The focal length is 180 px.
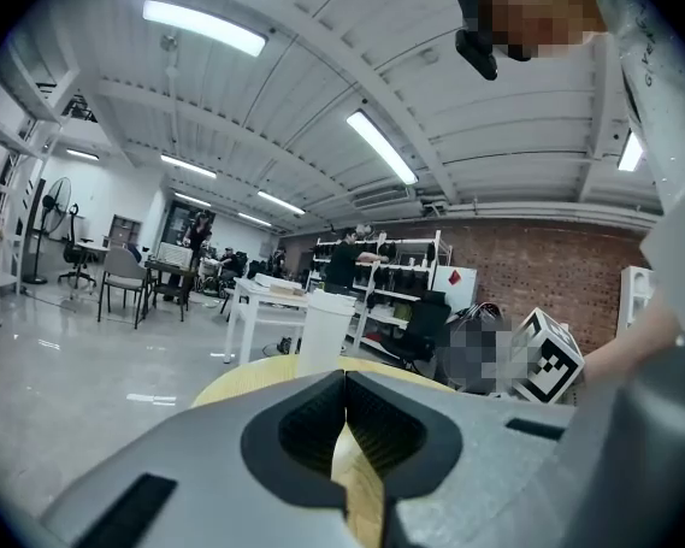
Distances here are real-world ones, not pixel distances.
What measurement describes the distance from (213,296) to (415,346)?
4.043m

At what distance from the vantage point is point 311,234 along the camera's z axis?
17.194ft

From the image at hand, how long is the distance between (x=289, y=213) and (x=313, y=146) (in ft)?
9.109

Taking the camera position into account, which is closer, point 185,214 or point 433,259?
point 433,259

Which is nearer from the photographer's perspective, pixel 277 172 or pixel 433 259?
pixel 433 259

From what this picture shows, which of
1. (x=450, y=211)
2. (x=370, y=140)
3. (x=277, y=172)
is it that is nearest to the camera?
(x=370, y=140)

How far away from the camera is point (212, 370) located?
120.6 cm

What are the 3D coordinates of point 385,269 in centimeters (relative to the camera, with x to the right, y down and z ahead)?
(67.9, -7.8, 280.8)

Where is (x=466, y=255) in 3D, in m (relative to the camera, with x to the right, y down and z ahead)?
(1.942, -0.298, 2.542)

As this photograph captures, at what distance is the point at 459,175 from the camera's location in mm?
2199

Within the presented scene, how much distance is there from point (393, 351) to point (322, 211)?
4.063 m

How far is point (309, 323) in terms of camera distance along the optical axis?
0.300 meters

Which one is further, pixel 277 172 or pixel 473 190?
pixel 277 172

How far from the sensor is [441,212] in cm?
276.2

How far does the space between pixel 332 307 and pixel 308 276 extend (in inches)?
166.32

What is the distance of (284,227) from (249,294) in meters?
4.464

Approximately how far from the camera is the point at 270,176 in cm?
352.8

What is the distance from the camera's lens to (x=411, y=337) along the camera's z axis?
1966 millimetres

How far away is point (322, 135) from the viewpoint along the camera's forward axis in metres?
2.186

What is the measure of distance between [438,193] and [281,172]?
2.984 metres

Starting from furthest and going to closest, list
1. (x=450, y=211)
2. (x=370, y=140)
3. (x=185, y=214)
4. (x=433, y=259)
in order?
(x=185, y=214) → (x=450, y=211) → (x=433, y=259) → (x=370, y=140)

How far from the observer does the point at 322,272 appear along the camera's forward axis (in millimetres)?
3881

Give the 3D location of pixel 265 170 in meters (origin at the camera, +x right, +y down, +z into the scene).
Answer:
(-1.564, -2.132, 3.301)
